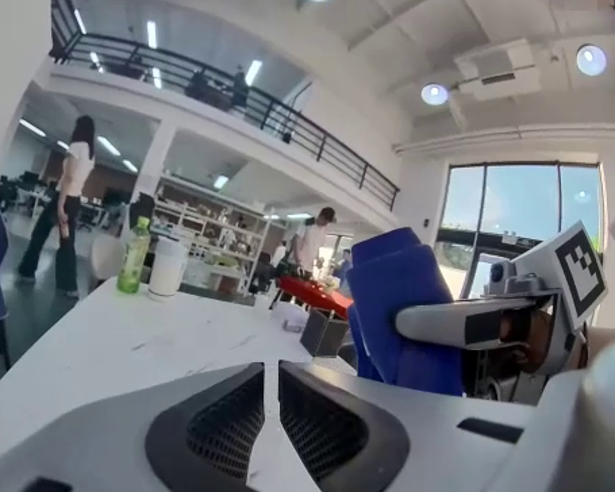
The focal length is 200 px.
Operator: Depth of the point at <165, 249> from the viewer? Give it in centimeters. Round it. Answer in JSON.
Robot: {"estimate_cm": 45}
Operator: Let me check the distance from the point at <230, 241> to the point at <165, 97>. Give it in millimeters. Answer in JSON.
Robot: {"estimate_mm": 2541}
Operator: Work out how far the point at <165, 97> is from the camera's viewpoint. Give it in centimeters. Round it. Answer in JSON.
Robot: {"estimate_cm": 222}
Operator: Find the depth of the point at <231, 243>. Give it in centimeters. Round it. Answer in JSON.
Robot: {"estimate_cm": 339}
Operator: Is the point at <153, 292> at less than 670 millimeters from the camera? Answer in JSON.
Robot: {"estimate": true}
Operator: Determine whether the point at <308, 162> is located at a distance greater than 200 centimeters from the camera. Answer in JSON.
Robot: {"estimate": true}
